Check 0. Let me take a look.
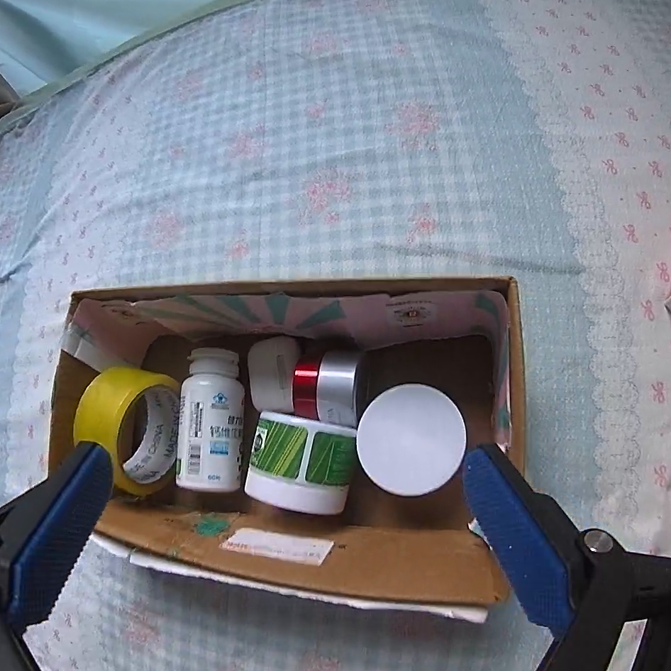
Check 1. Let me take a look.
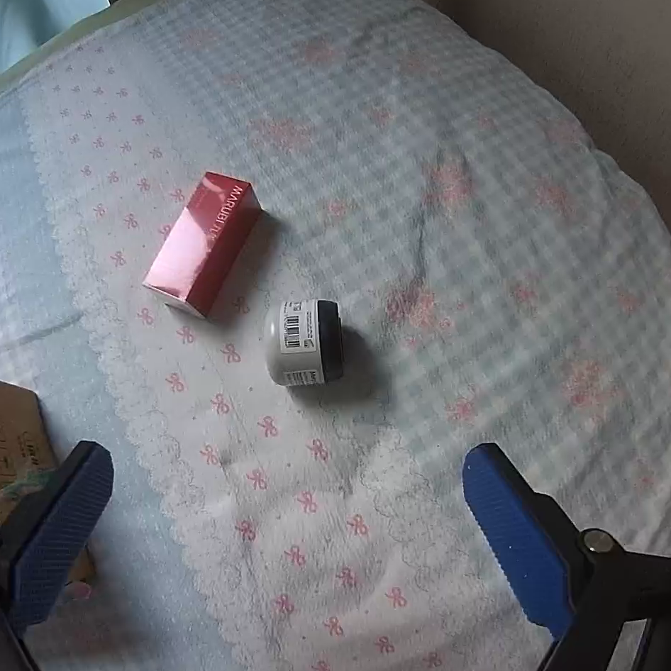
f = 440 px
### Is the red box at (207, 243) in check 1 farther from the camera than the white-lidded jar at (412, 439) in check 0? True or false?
True

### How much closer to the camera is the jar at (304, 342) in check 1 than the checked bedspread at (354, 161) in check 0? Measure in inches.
3.8 in

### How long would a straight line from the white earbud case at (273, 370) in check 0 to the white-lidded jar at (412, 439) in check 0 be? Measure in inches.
4.7 in

